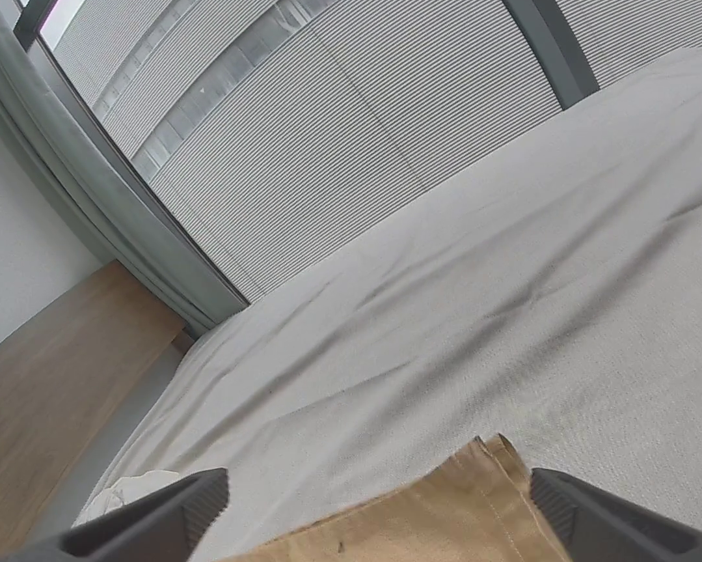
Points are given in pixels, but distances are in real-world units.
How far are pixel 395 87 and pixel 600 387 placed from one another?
1.001m

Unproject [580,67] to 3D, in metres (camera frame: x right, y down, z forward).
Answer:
(0.623, -0.610, 0.728)

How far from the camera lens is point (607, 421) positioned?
16.1cm

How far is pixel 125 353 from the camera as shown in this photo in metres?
1.030

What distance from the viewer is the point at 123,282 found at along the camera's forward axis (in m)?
1.172

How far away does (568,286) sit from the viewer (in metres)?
0.273

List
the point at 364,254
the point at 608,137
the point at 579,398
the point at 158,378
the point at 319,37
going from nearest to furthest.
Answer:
1. the point at 579,398
2. the point at 608,137
3. the point at 364,254
4. the point at 319,37
5. the point at 158,378

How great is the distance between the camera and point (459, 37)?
33.55 inches

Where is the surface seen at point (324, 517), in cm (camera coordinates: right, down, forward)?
(-2.5, 19.5, 24.2)

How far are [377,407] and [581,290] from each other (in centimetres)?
22.3

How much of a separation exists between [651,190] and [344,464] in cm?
43.7

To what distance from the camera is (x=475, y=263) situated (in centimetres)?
42.0

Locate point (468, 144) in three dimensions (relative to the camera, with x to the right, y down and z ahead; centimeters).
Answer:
(35.5, -42.5, 97.0)

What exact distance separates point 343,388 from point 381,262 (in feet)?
1.100

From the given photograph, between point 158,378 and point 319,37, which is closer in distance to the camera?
point 319,37

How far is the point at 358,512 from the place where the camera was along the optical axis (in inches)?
8.91

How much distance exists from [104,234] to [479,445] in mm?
1386

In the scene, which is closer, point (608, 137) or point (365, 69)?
point (608, 137)

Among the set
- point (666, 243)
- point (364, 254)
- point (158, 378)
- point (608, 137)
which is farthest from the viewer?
point (158, 378)

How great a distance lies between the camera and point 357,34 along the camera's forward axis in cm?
89.3

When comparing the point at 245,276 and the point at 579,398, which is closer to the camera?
the point at 579,398

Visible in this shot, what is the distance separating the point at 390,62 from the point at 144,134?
0.908 m

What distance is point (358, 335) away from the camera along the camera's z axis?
46.5cm
